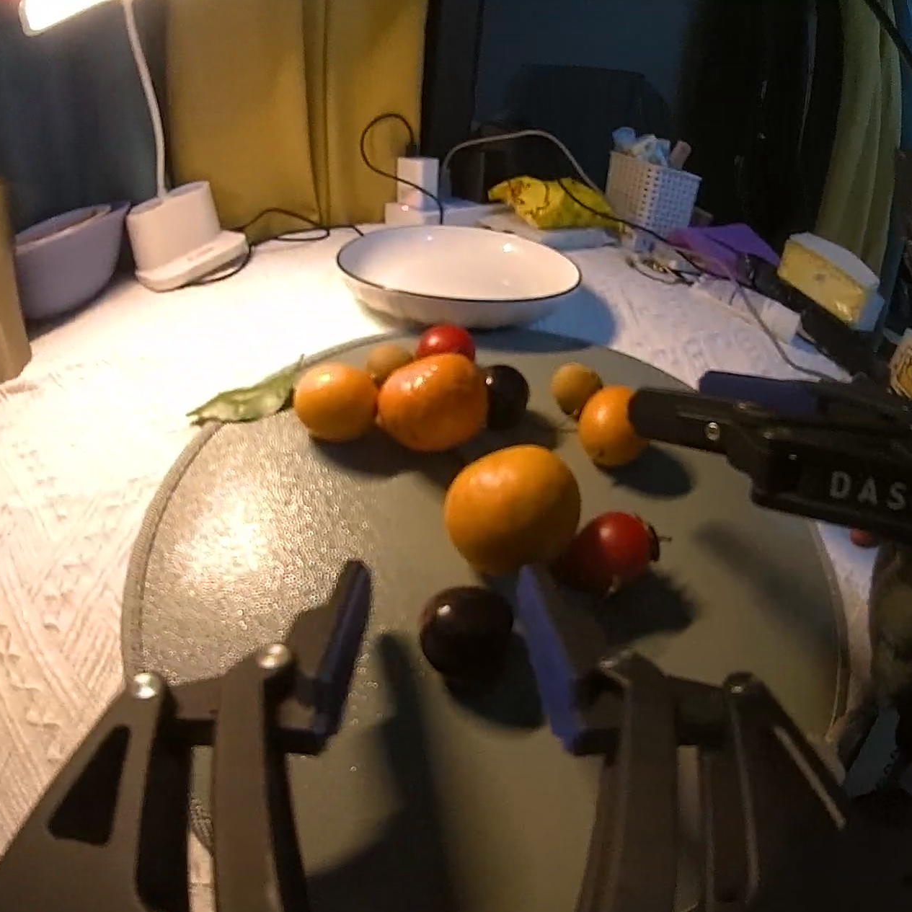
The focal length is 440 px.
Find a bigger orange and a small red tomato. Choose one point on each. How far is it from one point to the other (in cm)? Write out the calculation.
Bigger orange: pixel (430, 404), depth ≈ 15.7 cm
Small red tomato: pixel (443, 339), depth ≈ 20.6 cm
Difference in the image plane ≈ 3.9 cm
Depth difference = 20.6 - 15.7 = 4.9 cm
Straight-line distance = sqrt(difference in the image plane^2 + depth difference^2) = sqrt(3.9^2 + 4.9^2) = 6.3 cm
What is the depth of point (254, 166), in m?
0.343
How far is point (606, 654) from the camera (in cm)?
7.5
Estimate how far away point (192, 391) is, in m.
0.208
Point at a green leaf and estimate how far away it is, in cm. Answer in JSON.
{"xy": [246, 404], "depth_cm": 19.8}
